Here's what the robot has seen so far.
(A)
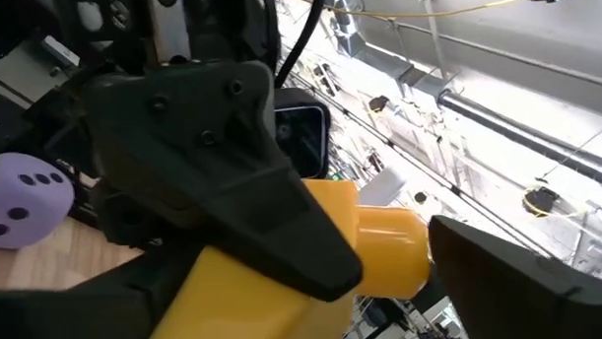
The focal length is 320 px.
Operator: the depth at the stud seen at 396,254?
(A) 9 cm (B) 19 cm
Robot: A
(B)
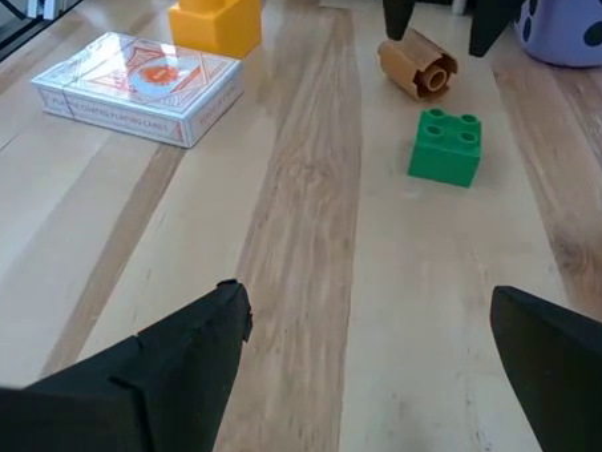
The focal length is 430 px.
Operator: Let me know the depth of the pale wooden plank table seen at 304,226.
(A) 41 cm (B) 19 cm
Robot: B
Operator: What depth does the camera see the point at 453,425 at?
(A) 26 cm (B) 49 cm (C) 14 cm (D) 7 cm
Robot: C
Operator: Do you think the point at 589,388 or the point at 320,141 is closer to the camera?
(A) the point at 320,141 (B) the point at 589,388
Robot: B
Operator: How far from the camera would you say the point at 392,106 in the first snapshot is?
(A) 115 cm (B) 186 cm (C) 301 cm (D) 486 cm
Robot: D
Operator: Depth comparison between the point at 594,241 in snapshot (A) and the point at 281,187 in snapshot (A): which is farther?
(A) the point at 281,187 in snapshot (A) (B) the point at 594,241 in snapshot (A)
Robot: B
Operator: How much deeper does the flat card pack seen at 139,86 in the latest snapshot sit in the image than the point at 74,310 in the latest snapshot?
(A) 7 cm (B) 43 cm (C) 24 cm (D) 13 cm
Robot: A
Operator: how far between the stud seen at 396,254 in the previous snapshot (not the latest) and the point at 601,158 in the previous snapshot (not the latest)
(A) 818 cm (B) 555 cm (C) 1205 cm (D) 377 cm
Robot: D
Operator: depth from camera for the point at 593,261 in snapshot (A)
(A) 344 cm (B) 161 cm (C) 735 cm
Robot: A
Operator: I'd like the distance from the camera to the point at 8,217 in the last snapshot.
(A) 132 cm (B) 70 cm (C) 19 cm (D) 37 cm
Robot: C
